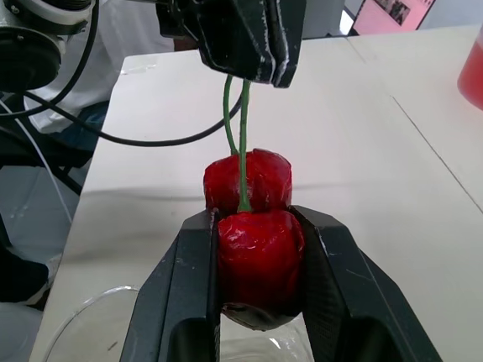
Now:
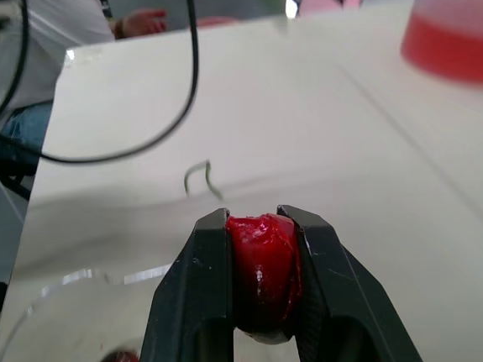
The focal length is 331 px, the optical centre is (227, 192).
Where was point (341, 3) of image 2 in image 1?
[399, 23]
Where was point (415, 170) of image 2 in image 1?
[461, 216]
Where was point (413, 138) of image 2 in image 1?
[463, 181]
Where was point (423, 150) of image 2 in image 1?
[473, 196]
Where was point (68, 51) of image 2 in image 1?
[126, 59]
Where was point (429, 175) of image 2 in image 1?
[477, 224]
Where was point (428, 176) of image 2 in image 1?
[475, 225]
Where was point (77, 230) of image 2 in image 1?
[121, 240]
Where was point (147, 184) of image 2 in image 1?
[189, 202]
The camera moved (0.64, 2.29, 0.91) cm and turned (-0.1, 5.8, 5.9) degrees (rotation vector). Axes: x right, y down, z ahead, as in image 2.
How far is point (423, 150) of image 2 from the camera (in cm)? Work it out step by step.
Same point in image 1: (473, 196)
Lens distortion: small
Without the rotation = (473, 196) rotated by (0.1, -5.8, -5.9) degrees = (424, 173)
Shift in y = 173 - 150 = 23 px
Pixels from centre = 173 - 192 = -19 px
Depth = (focal length * move down - pixels from centre * move ahead) / shift = (331 * 2.29 - (-19) * 0.91) / 23 = (757.99 - (-17.29)) / 23 = 775.28 / 23 = 33.7 cm
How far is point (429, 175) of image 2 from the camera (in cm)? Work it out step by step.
Same point in image 1: (477, 224)
Lens distortion: small
Without the rotation = (477, 224) rotated by (0.1, -5.8, -5.9) degrees = (430, 199)
Shift in y = 199 - 175 = 24 px
Pixels from centre = 199 - 192 = 7 px
Depth = (focal length * move down - pixels from centre * move ahead) / shift = (331 * 2.29 - 7 * 0.91) / 24 = (757.99 - 6.37) / 24 = 751.62 / 24 = 31.3 cm
